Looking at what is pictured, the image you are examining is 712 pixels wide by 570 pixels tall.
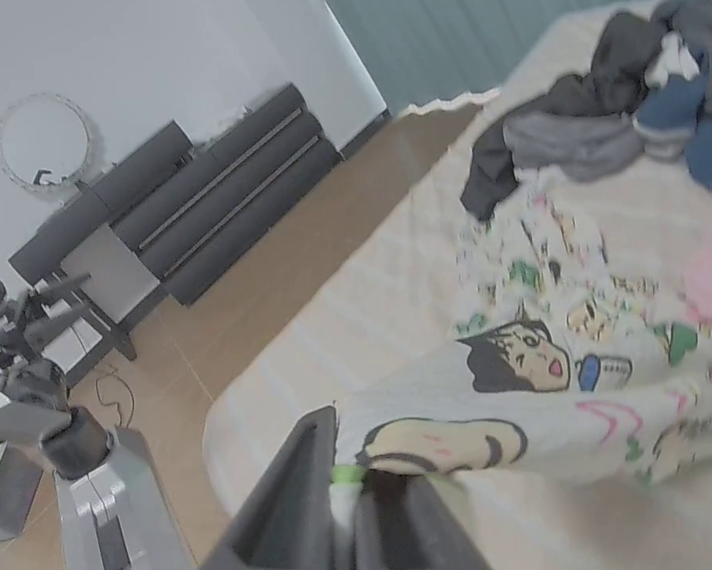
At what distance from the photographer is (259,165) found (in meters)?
1.997

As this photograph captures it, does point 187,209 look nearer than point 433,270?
No

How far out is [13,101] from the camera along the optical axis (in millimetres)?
1457

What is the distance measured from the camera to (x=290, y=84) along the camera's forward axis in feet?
6.492

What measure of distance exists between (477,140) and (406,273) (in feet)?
0.822

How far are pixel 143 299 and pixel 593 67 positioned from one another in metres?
2.260

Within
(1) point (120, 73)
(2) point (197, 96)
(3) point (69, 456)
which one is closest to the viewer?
(3) point (69, 456)

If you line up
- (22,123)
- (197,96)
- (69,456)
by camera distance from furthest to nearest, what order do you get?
(197,96) > (22,123) > (69,456)

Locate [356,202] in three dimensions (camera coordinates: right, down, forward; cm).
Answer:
(0.4, -37.9, 187.2)

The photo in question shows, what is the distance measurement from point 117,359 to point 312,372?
1.807 m

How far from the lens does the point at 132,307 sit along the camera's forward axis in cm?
208.8

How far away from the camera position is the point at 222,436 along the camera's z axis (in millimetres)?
589

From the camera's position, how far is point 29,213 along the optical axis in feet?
5.434

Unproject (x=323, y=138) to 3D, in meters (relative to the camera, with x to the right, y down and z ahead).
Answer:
(-0.180, -0.811, 2.175)

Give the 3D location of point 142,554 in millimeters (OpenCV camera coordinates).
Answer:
(-211, 289, 363)

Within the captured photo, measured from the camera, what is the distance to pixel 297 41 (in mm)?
1908

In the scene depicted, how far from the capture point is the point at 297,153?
2.120 m

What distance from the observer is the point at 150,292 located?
2125 mm

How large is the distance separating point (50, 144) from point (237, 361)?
1.430 m

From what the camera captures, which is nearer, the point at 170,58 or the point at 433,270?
the point at 433,270

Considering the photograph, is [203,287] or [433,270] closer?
[433,270]

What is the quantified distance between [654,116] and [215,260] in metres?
1.880

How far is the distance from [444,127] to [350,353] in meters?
1.687
